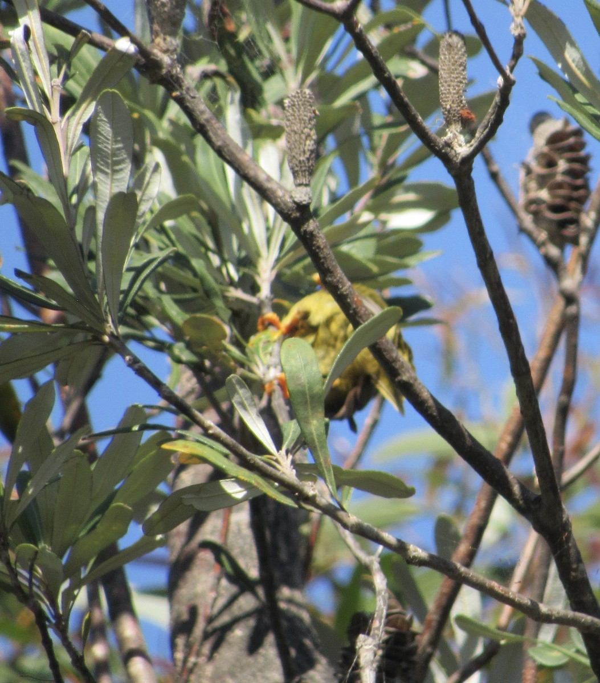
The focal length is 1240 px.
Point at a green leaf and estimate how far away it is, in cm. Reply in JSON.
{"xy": [110, 157], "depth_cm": 71.8}
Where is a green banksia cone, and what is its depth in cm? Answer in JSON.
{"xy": [301, 140], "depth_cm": 67.2}
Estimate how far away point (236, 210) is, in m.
0.97
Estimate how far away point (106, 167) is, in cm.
72.0
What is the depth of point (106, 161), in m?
0.72
